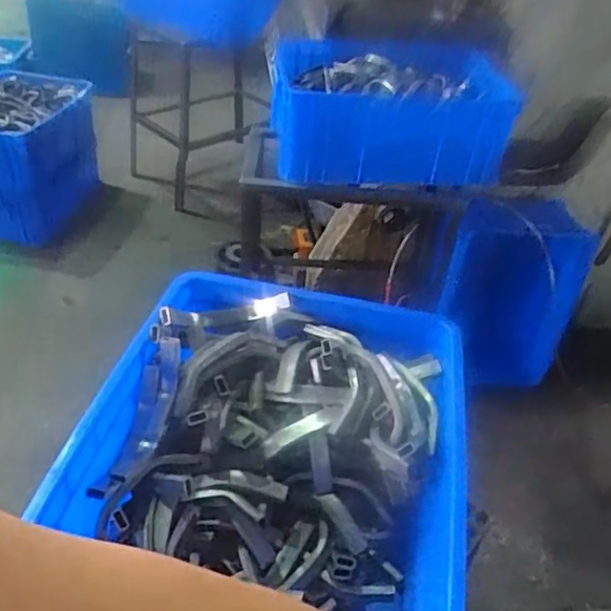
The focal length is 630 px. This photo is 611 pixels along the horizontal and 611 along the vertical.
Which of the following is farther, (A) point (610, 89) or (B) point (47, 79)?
(B) point (47, 79)

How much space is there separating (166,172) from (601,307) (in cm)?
164.6

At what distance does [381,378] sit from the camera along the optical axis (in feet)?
2.228

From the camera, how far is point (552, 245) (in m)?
1.600

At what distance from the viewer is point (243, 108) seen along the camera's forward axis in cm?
242.1

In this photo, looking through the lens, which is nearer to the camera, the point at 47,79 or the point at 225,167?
the point at 47,79

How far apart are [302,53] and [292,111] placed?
0.453 ft

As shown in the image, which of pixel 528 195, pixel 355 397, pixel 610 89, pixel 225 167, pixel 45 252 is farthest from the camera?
pixel 225 167

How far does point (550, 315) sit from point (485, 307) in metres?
0.189

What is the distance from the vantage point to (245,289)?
0.789m

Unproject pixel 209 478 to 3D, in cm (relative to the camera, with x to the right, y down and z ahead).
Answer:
(-10.2, 18.4, 67.5)

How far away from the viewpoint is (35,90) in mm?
2264

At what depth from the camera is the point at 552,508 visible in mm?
1533

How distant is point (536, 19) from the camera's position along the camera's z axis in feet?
5.021

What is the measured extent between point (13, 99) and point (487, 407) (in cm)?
190.4

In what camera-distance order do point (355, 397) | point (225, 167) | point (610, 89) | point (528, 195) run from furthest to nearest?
point (225, 167) > point (528, 195) > point (610, 89) > point (355, 397)

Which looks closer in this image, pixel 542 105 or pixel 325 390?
pixel 325 390

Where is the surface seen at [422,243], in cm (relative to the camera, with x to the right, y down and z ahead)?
(31.2, -16.7, 168.8)

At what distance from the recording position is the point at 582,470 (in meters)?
1.585

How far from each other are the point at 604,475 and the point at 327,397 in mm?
1153

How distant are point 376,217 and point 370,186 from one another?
0.269m

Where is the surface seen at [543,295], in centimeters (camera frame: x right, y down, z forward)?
(63.5, -2.7, 168.9)

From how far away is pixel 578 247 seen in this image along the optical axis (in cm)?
162.5
